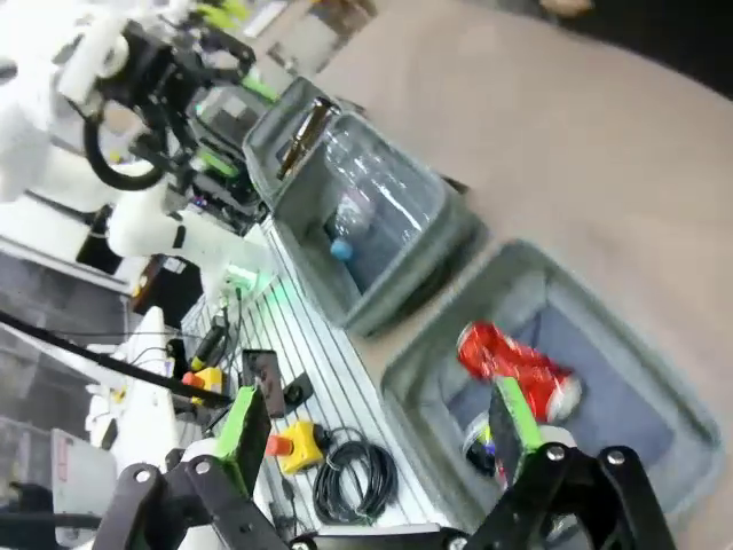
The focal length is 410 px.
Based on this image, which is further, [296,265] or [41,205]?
[41,205]

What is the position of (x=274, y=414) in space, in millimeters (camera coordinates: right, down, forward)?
(-167, 232, 713)

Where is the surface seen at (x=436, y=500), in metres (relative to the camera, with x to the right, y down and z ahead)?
(0.061, 0.190, 0.331)

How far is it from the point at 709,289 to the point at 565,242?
175 mm

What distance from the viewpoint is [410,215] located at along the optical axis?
1.935 ft

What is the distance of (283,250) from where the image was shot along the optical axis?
1.026 m

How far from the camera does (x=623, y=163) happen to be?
417 millimetres

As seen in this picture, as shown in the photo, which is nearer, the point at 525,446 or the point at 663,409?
the point at 525,446

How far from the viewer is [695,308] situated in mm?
317

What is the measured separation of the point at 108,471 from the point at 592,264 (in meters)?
1.246

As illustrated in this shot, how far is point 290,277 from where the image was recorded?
0.959 metres

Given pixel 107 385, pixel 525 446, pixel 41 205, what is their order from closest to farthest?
pixel 525 446
pixel 107 385
pixel 41 205

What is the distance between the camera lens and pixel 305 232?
70.5cm

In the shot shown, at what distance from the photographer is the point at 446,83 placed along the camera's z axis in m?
0.669

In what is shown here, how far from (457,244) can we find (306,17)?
2.175m

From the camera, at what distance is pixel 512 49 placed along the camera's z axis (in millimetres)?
598

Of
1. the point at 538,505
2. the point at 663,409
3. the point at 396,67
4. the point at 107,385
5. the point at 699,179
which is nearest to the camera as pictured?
the point at 538,505

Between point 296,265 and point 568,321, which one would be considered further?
point 296,265

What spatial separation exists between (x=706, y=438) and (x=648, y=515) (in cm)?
28.5

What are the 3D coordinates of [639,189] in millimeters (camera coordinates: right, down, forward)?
(310, -108, 395)

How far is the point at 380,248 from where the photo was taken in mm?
604

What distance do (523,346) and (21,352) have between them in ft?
11.964

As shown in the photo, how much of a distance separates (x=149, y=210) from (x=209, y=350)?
0.405 m
